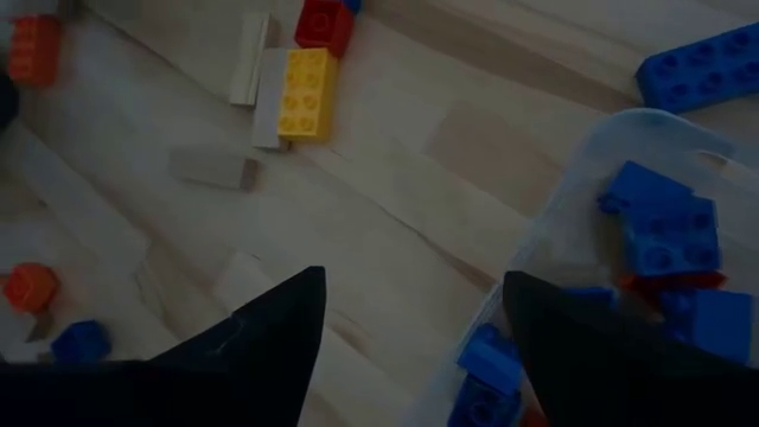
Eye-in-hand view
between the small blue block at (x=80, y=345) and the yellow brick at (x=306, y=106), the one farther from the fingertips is the small blue block.
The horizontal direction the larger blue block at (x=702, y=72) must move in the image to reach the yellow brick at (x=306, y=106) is left.
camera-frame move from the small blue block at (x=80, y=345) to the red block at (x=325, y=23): 0.21 meters right, 0.24 meters up and 0.05 meters back
